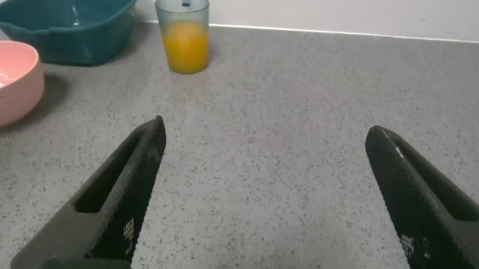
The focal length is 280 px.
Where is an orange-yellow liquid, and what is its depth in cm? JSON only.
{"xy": [186, 34], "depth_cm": 43.2}
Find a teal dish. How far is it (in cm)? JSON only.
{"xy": [88, 14], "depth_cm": 57.6}
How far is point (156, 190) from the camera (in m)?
0.313
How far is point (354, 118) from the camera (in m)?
0.416
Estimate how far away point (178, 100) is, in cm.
43.1
